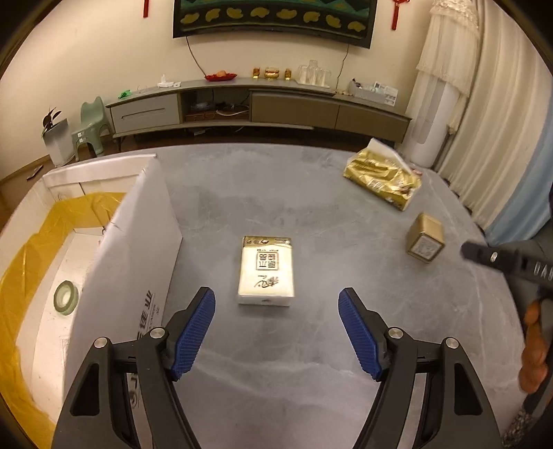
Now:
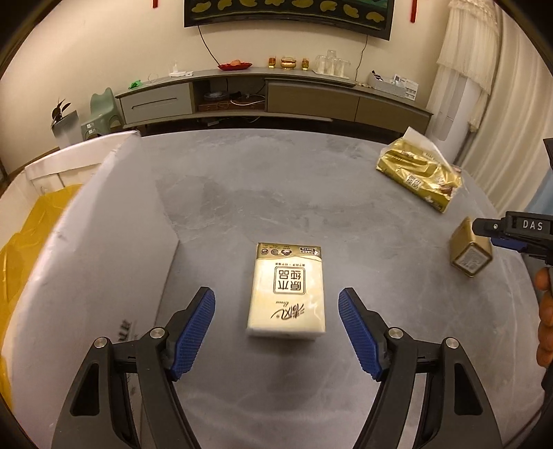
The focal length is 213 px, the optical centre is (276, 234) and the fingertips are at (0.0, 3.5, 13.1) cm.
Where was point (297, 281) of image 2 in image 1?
[273, 261]
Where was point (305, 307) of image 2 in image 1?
[279, 279]
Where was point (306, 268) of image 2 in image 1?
[279, 252]
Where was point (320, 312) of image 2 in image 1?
[290, 283]
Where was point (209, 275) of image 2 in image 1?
[207, 263]
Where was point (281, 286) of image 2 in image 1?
[261, 265]
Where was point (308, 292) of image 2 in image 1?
[281, 269]
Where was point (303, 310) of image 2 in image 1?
[278, 281]
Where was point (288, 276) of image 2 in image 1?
[266, 258]
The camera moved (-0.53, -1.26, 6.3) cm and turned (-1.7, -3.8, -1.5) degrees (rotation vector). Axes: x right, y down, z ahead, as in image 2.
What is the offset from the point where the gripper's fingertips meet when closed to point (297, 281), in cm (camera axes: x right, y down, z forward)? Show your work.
In image 1: (273, 261)
Lens distortion: small
With the camera's turn undone = (273, 261) rotated by (1.7, 3.8, 1.5) degrees = (287, 255)
Parallax in y = 255 - 281 = -26 px
Pixels from centre = 255 - 234 = 21 px
Depth = (focal length * move down - pixels from centre * move ahead) / parallax = (213 * (-1.26) - 21 * 6.3) / (-26) = (-268.38 - 132.3) / (-26) = -400.68 / (-26) = 15.4 cm
Right of the camera = (x - centre x) * depth / focal length = (297 - 276) * 15.4 / 213 = 1.5 cm
Down from the camera = (y - centre y) * depth / focal length = (281 - 234) * 15.4 / 213 = 3.4 cm
Offset = (right, down, depth) - fingertips = (1.5, 3.4, 15.4) - (0.0, 3.5, 13.1) = (1.5, -0.1, 2.3) cm
Between the fingers? no
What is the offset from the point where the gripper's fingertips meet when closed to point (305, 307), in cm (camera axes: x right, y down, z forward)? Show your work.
In image 1: (279, 279)
Lens distortion: too large to triangulate
Estimated depth ~ 14.0 cm
Right of the camera ~ 2.0 cm
Down from the camera ~ 5.1 cm
Offset = (right, down, depth) - fingertips = (2.0, 5.1, 14.0) - (0.0, 3.5, 13.1) = (2.0, 1.6, 0.9) cm
Between the fingers? maybe
